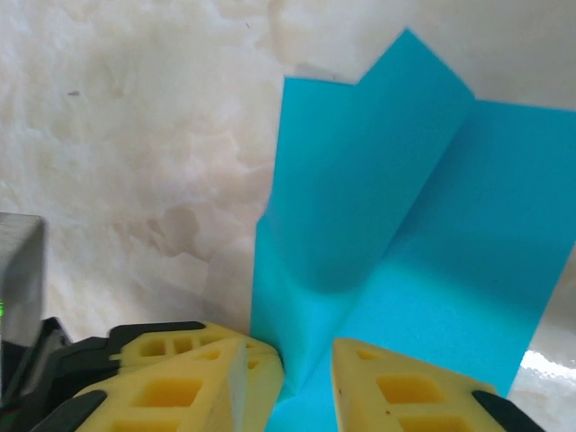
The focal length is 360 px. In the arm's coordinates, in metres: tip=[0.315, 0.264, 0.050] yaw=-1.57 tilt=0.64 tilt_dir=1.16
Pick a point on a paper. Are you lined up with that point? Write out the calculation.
Paper: at (405, 226)
Going straight down, the gripper lands at: (353, 298)
Gap right in the picture ≈ 0.017 m
Gap up in the picture ≈ 0.029 m
Picture right, in the arm's axes = (cos(yaw), sin(yaw)) = (cos(-1.57), sin(-1.57)) = (0.001, -1.000)
Picture up, in the arm's axes = (-sin(yaw), cos(yaw)) = (1.000, 0.001)
Move = gap right × picture right + gap up × picture up = 0.017 × (0.001, -1.000) + 0.029 × (1.000, 0.001) = (0.029, -0.017) m
New position = tip + move = (0.315, 0.264) + (0.029, -0.017) = (0.344, 0.247) m
Distance to move = √(0.029² + (-0.017)²) = 0.034 m
Lined up (within 0.02 m)? 0.034 ≥ 0.02, so no
